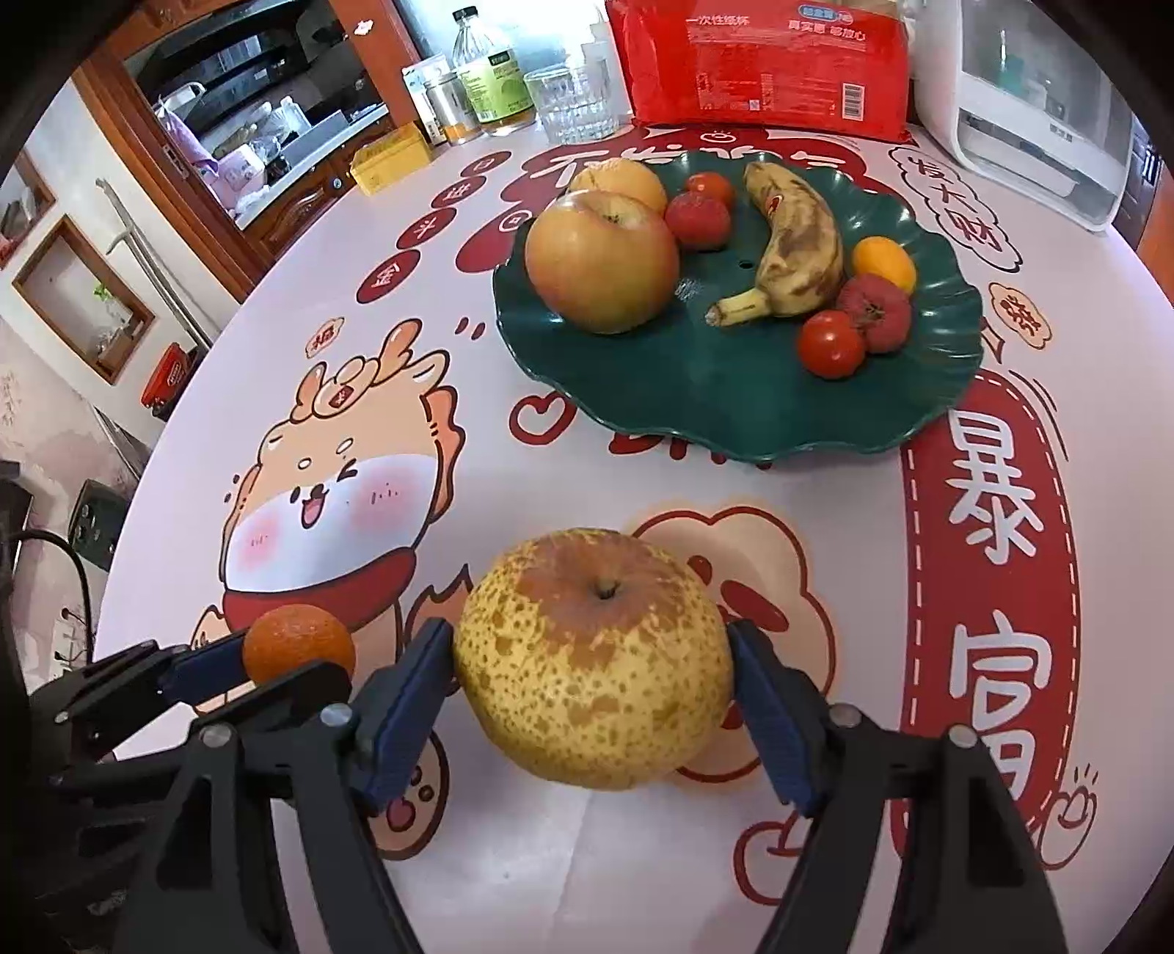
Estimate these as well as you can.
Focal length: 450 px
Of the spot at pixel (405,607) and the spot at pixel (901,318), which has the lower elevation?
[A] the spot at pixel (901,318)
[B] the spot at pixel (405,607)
B
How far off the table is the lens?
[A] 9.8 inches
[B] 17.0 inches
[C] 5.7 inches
C
